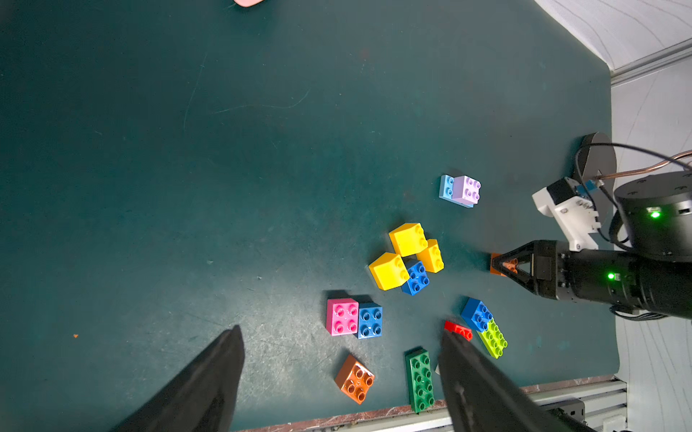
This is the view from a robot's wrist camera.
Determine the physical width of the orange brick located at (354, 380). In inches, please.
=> 1.5in
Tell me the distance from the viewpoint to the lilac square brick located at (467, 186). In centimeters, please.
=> 34.2cm
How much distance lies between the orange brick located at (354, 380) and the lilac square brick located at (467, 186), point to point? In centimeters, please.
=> 27.5cm
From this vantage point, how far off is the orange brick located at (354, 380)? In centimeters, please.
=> 26.7cm
